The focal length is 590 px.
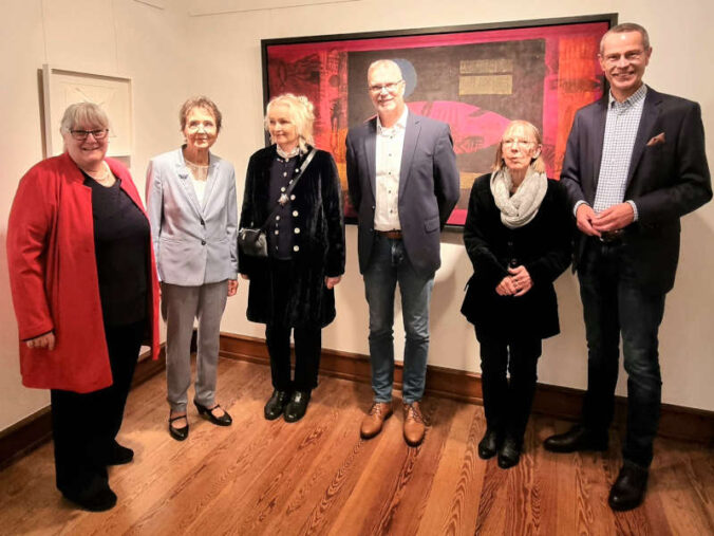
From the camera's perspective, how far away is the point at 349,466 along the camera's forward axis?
2.55 meters

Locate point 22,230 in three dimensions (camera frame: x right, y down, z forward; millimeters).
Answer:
(-1107, -122, 1949)

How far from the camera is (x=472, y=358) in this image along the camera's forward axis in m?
3.11

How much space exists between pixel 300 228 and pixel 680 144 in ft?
5.06

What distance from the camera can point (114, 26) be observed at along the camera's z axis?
2967 millimetres

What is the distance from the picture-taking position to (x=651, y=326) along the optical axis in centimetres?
225

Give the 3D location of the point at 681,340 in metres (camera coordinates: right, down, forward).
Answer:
(1.49, 0.33, 2.70)

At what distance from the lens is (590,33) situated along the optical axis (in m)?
2.56

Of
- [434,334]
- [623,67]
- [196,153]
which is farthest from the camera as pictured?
[434,334]

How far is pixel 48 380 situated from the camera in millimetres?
2074

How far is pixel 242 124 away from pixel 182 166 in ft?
3.05

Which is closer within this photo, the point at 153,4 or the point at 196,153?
the point at 196,153

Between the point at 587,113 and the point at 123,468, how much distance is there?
2.41 m

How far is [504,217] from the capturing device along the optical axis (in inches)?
91.9

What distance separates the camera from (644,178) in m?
2.15

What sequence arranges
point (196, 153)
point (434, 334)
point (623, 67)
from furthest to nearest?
point (434, 334) → point (196, 153) → point (623, 67)

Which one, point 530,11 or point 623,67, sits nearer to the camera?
point 623,67

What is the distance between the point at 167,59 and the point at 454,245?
6.32ft

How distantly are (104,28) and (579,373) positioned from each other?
2903 mm

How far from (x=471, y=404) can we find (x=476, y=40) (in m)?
1.82

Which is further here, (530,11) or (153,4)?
(153,4)

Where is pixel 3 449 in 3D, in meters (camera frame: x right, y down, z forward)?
(-1.51, 0.78, 2.51)

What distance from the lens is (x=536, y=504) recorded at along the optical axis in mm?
2279
